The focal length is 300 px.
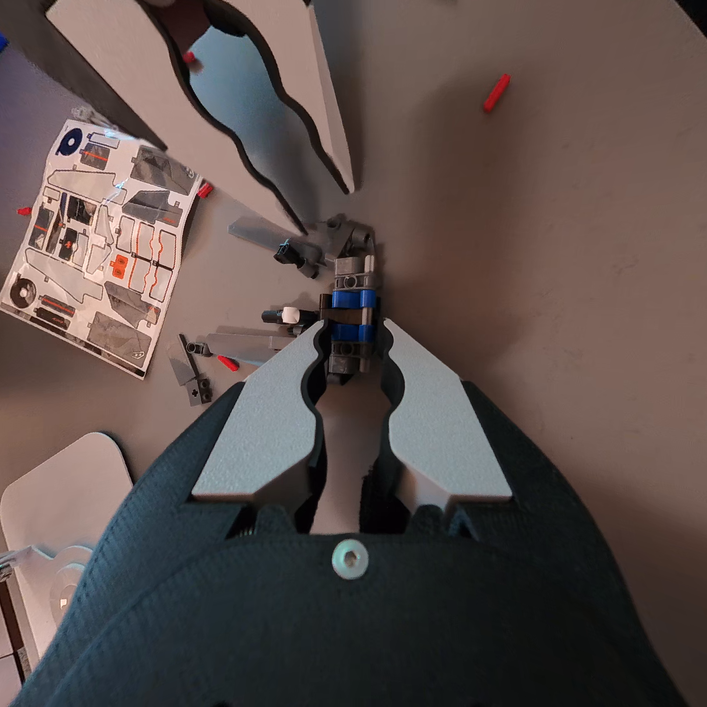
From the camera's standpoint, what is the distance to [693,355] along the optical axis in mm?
121

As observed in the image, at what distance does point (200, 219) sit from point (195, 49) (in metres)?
0.11

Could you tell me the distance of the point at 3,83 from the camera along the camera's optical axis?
0.27 m

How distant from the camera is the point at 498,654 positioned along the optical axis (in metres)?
0.04

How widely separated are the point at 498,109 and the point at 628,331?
120 millimetres

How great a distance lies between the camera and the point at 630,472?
0.418 ft

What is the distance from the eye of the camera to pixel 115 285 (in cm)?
21.7

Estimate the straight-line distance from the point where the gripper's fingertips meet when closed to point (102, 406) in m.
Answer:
0.22

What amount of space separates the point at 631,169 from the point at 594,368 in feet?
0.28

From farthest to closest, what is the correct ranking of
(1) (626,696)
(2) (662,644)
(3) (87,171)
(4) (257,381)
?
1. (3) (87,171)
2. (2) (662,644)
3. (4) (257,381)
4. (1) (626,696)

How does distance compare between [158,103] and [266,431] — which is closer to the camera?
[266,431]

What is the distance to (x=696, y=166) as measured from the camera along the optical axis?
12.0 cm

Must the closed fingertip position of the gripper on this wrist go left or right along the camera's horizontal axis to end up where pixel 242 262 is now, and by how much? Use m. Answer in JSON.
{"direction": "left", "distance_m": 0.071}

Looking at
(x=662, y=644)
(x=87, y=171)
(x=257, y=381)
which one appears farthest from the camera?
(x=87, y=171)

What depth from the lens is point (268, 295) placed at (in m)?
0.18

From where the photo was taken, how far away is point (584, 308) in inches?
5.22

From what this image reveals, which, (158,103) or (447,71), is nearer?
(158,103)

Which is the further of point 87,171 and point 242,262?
point 87,171

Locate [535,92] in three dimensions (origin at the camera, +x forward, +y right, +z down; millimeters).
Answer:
(138, 84, -121)

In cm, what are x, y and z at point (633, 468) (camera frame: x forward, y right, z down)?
(12.7, 12.0, 4.9)

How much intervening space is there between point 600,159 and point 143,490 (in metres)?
0.20

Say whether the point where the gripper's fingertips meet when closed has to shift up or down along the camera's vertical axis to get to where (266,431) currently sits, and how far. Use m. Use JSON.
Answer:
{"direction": "down", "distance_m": 0.036}

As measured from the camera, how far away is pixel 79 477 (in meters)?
0.23

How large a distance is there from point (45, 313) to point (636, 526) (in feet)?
1.29

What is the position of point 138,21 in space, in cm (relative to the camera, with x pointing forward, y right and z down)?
(9.5, -6.9, -10.7)

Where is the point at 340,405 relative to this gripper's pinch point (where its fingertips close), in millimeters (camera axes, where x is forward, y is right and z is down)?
(17, -8, 45)
